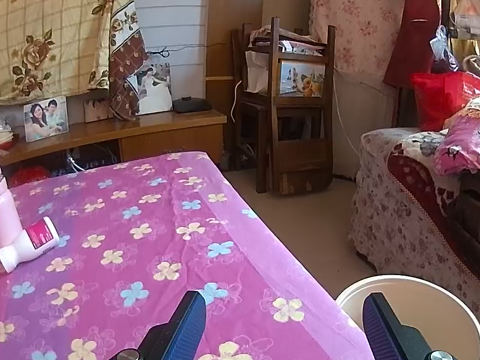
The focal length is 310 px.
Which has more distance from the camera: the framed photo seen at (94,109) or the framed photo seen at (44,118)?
the framed photo seen at (94,109)
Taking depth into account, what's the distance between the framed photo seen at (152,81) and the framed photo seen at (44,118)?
0.633m
